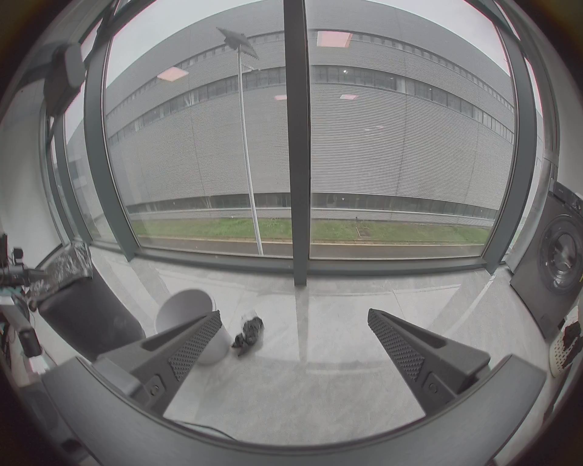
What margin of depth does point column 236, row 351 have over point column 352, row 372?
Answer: 7.6 centimeters.
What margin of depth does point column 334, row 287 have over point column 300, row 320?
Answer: 14.6 centimeters.
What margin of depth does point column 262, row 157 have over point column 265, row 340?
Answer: 9.7 centimeters.
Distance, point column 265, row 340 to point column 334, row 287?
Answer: 42.8 centimeters.
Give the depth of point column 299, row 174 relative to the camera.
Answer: 54.2 centimeters.
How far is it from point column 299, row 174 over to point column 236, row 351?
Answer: 72.0 centimeters.
